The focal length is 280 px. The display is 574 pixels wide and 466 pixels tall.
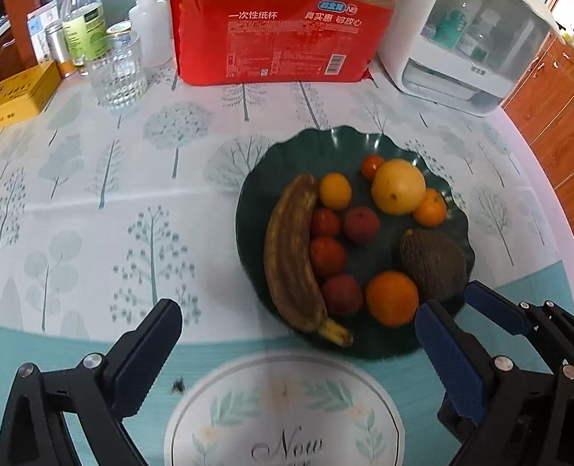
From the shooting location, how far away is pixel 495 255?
0.928 ft

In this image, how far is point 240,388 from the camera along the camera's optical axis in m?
0.194

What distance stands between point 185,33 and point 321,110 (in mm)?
201

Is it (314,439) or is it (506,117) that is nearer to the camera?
(314,439)

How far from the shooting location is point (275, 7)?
23.3cm

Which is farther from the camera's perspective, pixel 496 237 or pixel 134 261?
pixel 496 237

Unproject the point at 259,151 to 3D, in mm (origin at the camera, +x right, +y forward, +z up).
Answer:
(-30, 295, 89)

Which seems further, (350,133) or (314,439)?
(350,133)

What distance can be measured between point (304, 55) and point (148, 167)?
9.50 inches

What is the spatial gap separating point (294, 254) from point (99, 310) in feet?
0.584

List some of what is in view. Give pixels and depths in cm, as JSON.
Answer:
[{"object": "tree-print tablecloth", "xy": [83, 206], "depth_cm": 23.6}, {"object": "spotted banana", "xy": [293, 256], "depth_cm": 20.3}, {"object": "dark rough fruit", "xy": [432, 265], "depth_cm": 20.1}]

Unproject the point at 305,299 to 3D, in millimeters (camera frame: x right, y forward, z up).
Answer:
(13, 189, -46)

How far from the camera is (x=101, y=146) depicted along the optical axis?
0.270 meters

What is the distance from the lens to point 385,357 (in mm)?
194

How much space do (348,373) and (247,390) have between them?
0.275 ft

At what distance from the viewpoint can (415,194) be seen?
0.781 feet

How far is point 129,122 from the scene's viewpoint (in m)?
0.292

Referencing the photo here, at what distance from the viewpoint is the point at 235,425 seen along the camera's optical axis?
0.589 feet
